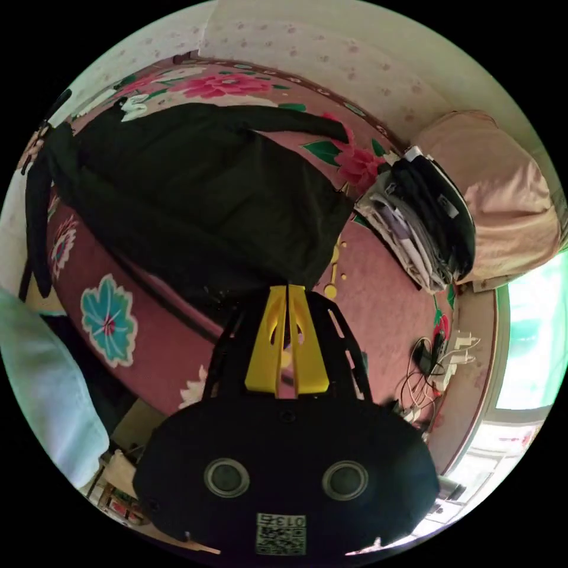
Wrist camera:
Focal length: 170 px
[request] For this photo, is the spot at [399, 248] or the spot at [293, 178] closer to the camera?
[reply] The spot at [293, 178]
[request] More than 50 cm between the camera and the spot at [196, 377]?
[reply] No
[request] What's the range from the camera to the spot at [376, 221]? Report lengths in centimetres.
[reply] 48.9 cm
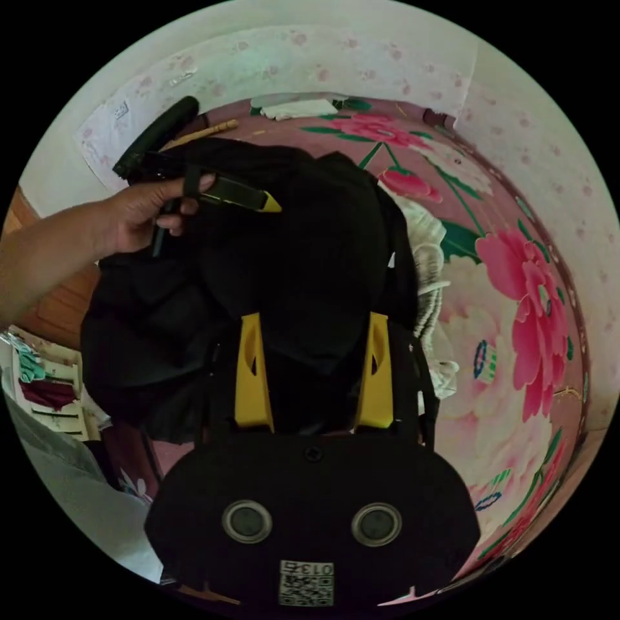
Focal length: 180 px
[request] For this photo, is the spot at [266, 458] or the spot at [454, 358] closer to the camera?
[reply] The spot at [266, 458]
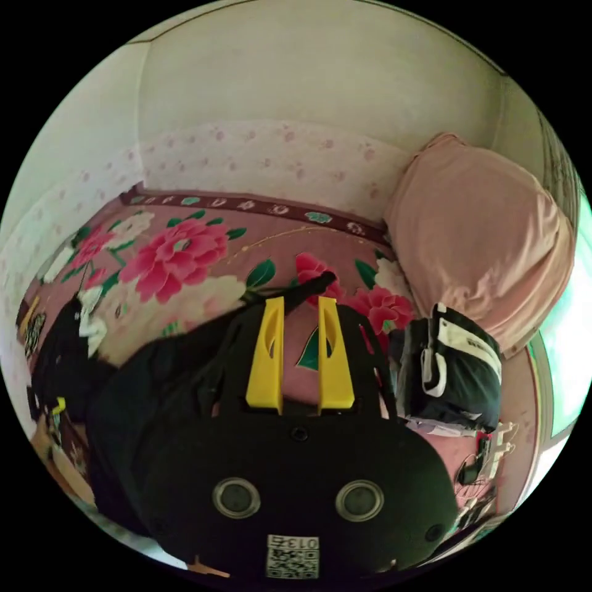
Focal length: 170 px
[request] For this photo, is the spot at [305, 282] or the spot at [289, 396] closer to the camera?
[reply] The spot at [289, 396]
